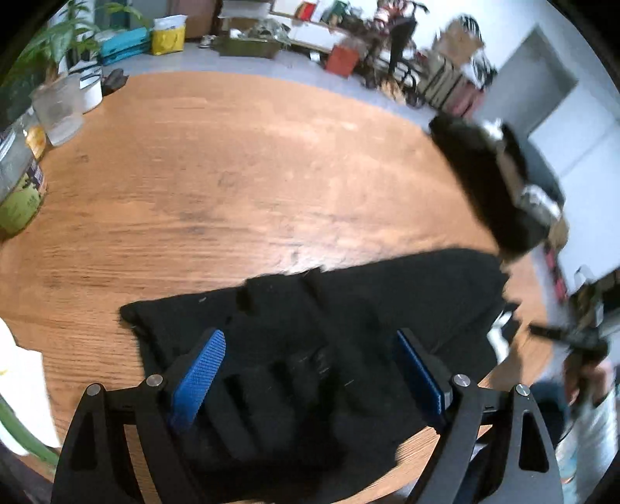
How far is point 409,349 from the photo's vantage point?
0.289 ft

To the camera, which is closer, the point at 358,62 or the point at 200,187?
the point at 200,187

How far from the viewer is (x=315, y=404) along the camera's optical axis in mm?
166

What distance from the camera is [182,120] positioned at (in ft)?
0.89

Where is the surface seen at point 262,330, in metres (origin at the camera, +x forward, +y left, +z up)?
(0.176, 0.036, -0.051)

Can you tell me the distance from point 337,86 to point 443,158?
138.6cm

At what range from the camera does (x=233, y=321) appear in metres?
0.17

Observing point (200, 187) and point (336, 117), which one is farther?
point (336, 117)

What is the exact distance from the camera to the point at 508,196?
1.216 feet

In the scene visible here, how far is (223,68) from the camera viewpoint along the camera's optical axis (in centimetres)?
111.7

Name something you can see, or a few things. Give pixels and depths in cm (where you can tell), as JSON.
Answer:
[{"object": "plastic cup", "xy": [58, 113]}, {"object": "round wooden table", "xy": [233, 175], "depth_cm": 25.5}, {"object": "black garment", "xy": [349, 310], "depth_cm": 20.4}]

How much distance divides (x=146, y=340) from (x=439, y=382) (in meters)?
0.20

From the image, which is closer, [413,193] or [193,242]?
[193,242]

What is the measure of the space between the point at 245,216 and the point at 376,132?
32.9 cm

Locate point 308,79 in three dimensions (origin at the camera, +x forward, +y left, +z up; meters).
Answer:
(1.313, 0.005, 1.293)

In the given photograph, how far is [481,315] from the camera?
26.8 cm

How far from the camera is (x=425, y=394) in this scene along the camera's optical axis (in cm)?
6.9

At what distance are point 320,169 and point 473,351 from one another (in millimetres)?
320
